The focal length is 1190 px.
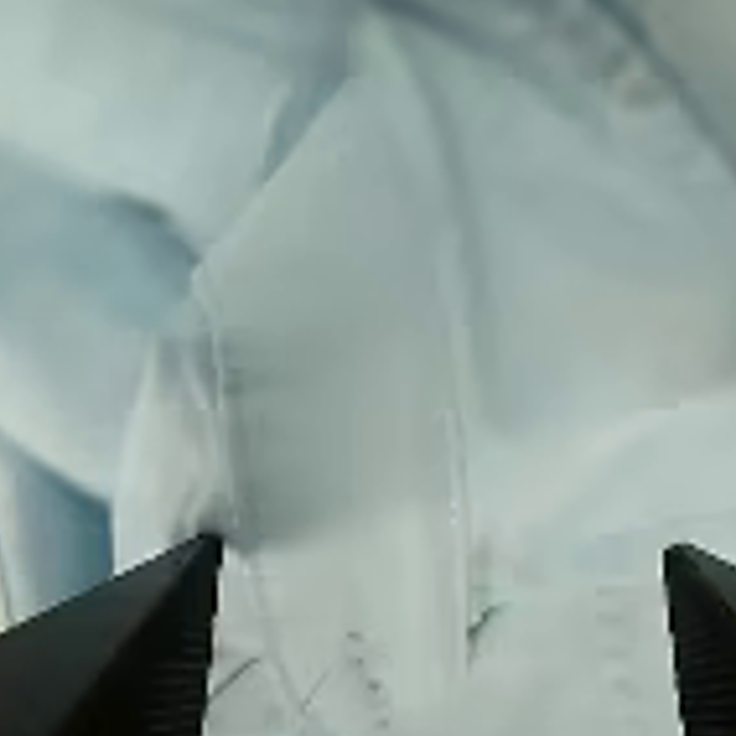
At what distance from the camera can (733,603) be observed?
0.141 metres

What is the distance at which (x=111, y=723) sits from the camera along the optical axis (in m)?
0.129

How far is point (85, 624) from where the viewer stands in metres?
0.131

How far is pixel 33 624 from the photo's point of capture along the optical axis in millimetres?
131

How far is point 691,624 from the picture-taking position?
15.8 centimetres

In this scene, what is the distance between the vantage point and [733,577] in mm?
149

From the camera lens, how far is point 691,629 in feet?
0.518

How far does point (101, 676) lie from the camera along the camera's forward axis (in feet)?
0.406
